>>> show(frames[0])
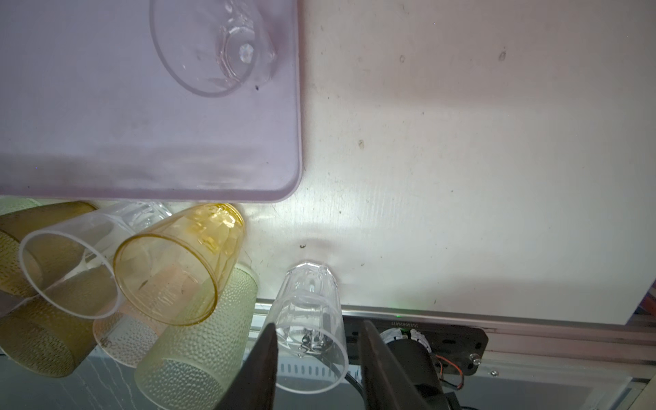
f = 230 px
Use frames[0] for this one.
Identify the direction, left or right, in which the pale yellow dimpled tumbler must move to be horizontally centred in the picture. Right.
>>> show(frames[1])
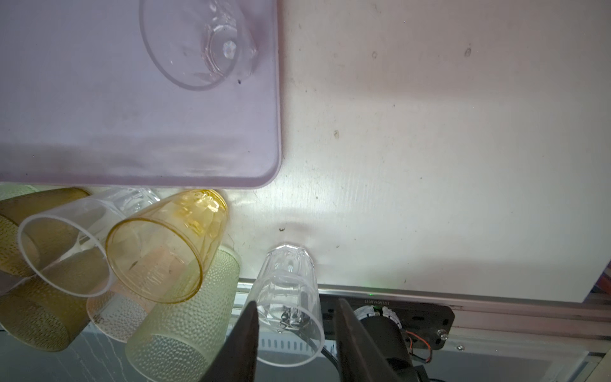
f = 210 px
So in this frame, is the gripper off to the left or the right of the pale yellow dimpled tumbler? Right.
